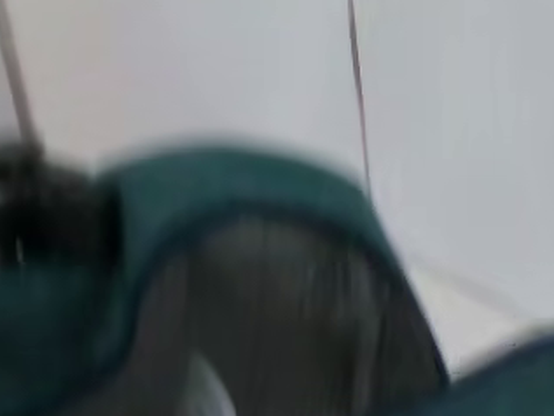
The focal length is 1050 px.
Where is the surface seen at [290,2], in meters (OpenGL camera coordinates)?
(0.009, 0.139, -0.741)

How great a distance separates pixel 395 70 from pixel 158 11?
33.6 centimetres

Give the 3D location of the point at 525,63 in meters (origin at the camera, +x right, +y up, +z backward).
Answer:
(0.125, 0.072, -0.561)

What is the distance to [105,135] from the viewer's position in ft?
3.873

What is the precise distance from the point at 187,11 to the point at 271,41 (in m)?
0.133

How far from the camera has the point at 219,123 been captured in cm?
89.3

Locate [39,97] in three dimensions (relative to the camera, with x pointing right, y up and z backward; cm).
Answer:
(-31.2, 14.6, -138.6)

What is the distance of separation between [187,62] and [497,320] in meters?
0.399

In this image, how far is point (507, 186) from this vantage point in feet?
1.968

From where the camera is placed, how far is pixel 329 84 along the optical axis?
727 millimetres

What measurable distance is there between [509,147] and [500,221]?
0.046 metres

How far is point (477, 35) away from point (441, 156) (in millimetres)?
85

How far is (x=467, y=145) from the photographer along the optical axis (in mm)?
620

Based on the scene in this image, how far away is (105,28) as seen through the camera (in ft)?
3.516

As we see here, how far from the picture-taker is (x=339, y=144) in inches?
29.10

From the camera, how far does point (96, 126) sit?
1208 mm

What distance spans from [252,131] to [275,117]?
0.040 m

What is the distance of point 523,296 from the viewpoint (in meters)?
0.617
